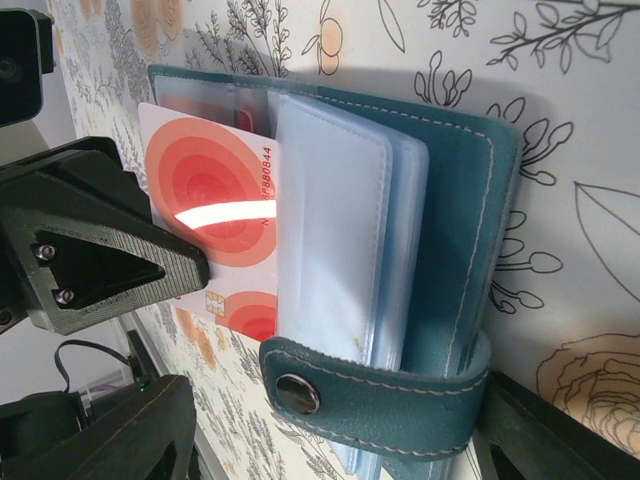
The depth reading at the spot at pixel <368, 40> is 9.9 cm.
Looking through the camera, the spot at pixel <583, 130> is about 6.6 cm away.
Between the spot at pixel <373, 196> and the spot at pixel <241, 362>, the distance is 17.2 cm.
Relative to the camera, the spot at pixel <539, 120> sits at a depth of 7.1 cm.
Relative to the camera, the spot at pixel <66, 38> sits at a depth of 42.0 cm.
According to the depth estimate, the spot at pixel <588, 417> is 7.7 cm from the camera.
